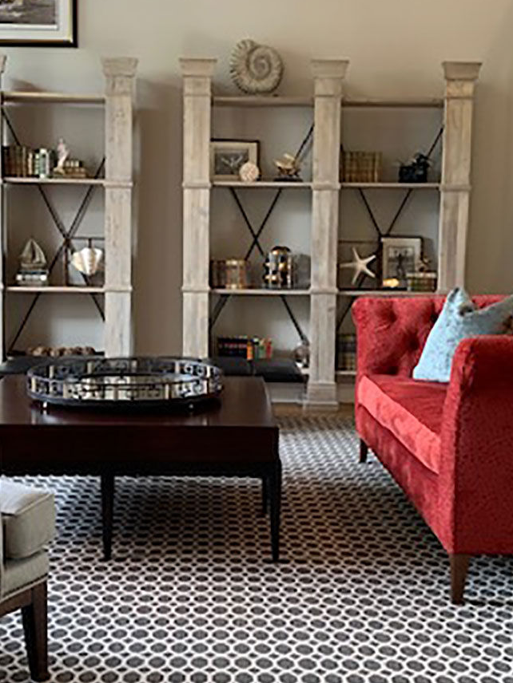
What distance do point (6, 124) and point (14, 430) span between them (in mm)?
3605

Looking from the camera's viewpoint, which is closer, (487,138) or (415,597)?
(415,597)

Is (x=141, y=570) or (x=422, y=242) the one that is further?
(x=422, y=242)

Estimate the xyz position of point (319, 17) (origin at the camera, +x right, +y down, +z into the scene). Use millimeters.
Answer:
(405, -2111, 6315)

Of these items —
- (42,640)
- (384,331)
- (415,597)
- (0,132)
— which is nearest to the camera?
(42,640)

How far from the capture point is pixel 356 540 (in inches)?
139

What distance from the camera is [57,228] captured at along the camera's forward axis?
21.0 ft

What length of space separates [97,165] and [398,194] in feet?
6.52

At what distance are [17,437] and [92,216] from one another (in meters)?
3.42

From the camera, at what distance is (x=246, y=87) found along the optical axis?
20.2ft

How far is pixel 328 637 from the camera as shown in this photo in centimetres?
270

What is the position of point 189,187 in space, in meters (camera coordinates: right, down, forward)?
(-0.42, -0.96, 6.03)

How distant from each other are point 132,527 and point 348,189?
3.41 meters

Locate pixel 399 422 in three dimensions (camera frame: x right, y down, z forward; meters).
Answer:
(0.52, 0.30, 3.58)

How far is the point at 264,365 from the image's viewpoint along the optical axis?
5.73 metres

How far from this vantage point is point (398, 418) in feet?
11.8

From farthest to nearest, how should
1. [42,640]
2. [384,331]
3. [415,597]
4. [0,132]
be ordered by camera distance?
1. [0,132]
2. [384,331]
3. [415,597]
4. [42,640]

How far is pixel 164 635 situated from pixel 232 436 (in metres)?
0.74

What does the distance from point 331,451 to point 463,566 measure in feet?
6.50

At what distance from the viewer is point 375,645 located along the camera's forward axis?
266 centimetres

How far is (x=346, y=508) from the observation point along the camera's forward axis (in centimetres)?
392

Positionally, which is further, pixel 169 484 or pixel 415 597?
pixel 169 484

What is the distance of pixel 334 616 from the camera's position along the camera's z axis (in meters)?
2.85
